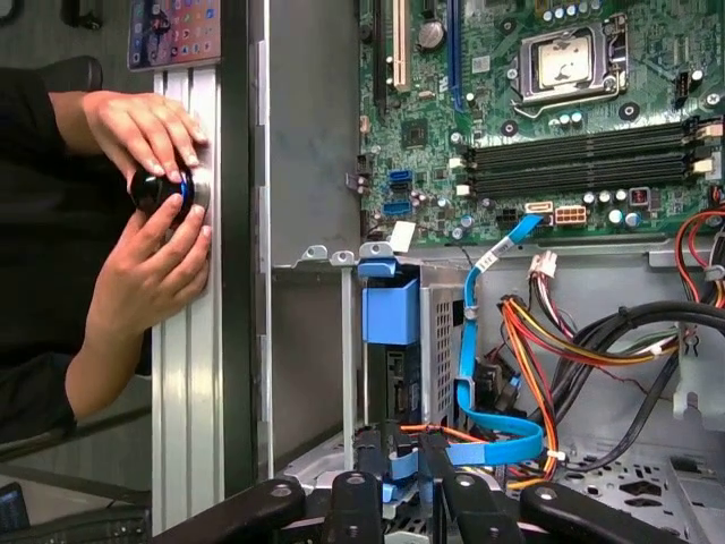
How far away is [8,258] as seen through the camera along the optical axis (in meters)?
0.582

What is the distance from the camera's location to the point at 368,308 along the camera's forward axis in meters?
0.219

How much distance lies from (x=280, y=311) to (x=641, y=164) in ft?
0.818

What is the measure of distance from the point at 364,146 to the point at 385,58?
0.072 m

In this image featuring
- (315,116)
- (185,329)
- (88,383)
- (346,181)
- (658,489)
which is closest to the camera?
(658,489)

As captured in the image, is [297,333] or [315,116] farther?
[315,116]

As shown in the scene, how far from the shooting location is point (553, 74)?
311 millimetres

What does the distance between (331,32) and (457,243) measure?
192mm

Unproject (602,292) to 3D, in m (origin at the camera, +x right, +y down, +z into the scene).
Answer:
(0.168, 0.011, 0.311)

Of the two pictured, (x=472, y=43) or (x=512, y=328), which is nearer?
(x=512, y=328)

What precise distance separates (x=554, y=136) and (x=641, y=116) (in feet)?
0.176

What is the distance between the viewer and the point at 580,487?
0.866 feet

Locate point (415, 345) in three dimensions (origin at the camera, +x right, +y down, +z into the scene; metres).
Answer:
(0.026, 0.033, 0.221)

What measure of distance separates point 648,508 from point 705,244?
161 mm

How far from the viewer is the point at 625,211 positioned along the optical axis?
0.294 m

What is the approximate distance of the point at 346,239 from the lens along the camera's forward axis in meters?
0.365

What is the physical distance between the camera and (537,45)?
31.7cm

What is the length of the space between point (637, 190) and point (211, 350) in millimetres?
412

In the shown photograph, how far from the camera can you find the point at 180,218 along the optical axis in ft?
1.537

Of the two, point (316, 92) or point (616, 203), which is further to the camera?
point (316, 92)

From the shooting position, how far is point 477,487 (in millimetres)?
109

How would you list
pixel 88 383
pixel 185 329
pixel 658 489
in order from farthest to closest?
1. pixel 88 383
2. pixel 185 329
3. pixel 658 489

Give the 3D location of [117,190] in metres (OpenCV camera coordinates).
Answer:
(-0.401, -0.141, 0.727)
